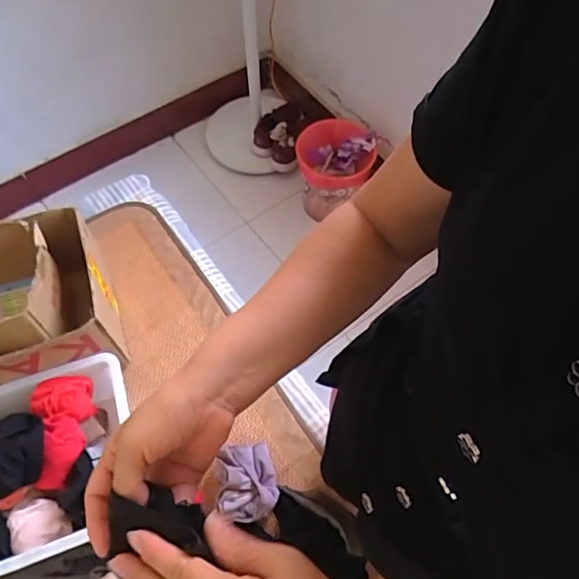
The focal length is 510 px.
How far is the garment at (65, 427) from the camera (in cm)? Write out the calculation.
Edges: (54, 377), (60, 489)
Physical size ≈ 17.7 cm
Apparent size = √((60 − 54)² + (489 − 377)²) = 112 px
Distance = focal length × physical size ÷ apparent size = 510 × 17.7 ÷ 112 = 80.6 cm
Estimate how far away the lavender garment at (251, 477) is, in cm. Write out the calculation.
Edges: (247, 444), (247, 523)
Physical size ≈ 12.8 cm
Apparent size = 523 − 444 = 79 px
Distance = focal length × physical size ÷ apparent size = 510 × 12.8 ÷ 79 = 82.6 cm
